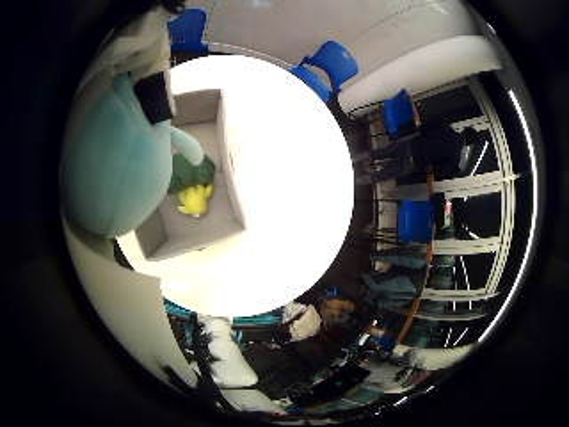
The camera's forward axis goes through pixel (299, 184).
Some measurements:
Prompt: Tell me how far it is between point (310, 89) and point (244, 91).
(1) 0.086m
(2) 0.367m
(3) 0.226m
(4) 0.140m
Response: 2

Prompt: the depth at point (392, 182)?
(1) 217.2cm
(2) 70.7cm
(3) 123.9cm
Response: 1

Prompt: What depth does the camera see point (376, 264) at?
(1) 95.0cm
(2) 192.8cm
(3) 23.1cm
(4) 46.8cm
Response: 2

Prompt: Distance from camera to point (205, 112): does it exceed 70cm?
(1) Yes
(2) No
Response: 2

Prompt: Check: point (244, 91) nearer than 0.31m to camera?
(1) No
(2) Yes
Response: 1

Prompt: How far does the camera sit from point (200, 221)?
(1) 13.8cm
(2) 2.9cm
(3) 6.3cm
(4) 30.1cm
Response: 4

